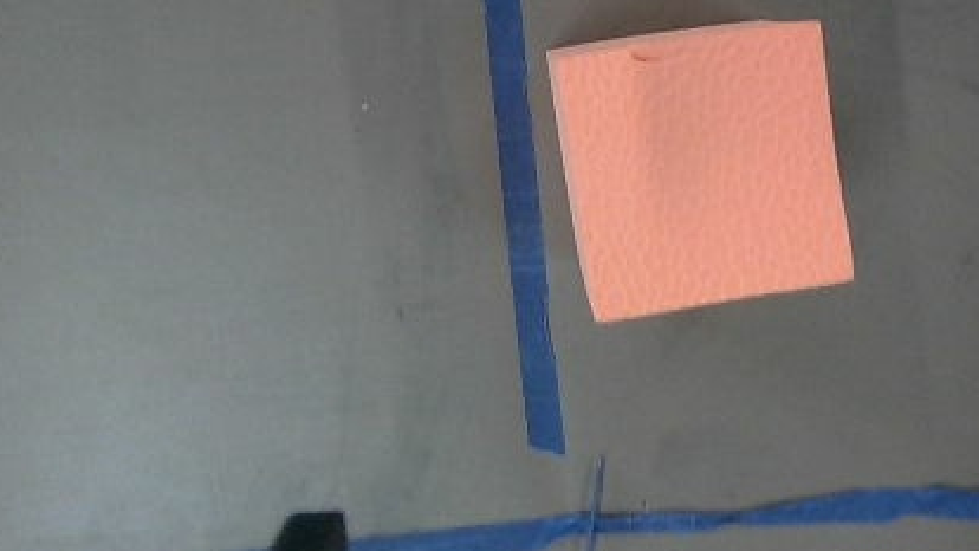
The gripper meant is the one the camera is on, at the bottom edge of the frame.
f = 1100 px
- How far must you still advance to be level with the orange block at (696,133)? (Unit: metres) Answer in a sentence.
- Along where the gripper points, the separation between its tips and the orange block at (696,133) is 0.089 metres.
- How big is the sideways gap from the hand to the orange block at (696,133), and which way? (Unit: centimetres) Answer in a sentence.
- The arm's lateral step to align the jaws with the orange block at (696,133) is 1.0 centimetres to the right.
